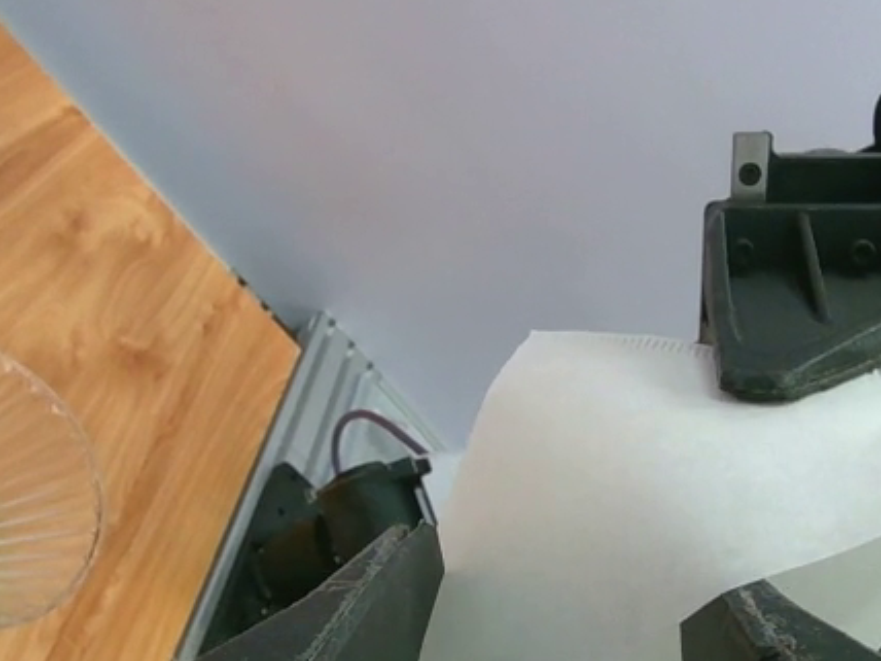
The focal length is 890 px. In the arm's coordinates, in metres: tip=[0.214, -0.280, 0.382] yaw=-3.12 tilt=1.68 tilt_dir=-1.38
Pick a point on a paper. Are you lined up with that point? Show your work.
Paper: at (651, 493)
Where the gripper would land if lowered straight down: (480, 569)
Offset right in the picture ~ 0.004 m
Offset up in the picture ~ 0.004 m
Picture right, in the arm's axes = (cos(yaw), sin(yaw)) = (cos(-3.12), sin(-3.12)) = (-1.000, -0.022)
Picture up, in the arm's axes = (-sin(yaw), cos(yaw)) = (0.022, -1.000)
Move = offset right * picture right + offset up * picture up = 0.004 * (-1.000, -0.022) + 0.004 * (0.022, -1.000) = (-0.004, -0.004) m
New position = tip + move = (0.214, -0.280) + (-0.004, -0.004) = (0.210, -0.284) m
Distance to move = sqrt((-0.004)**2 + (-0.004)**2) = 0.006 m
Lined up (within 0.02 m)? 0.006 < 0.02, so yes
